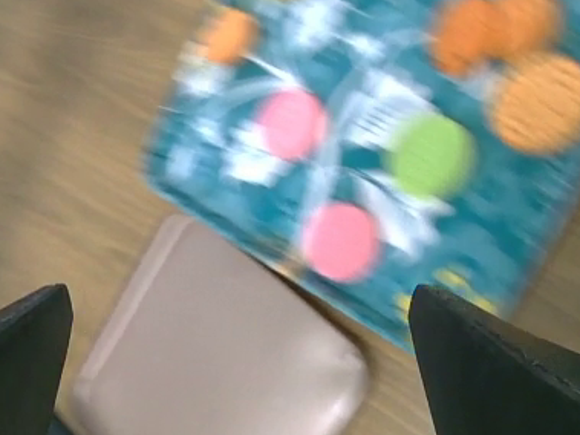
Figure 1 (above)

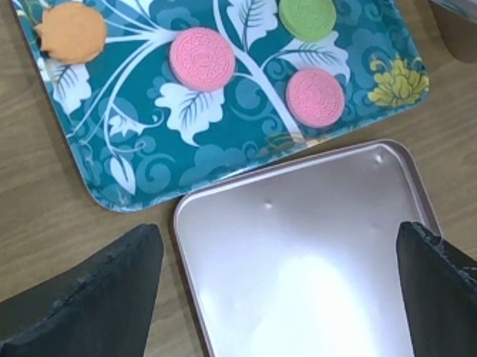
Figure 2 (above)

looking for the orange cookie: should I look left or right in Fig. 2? left
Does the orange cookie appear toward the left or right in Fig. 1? right
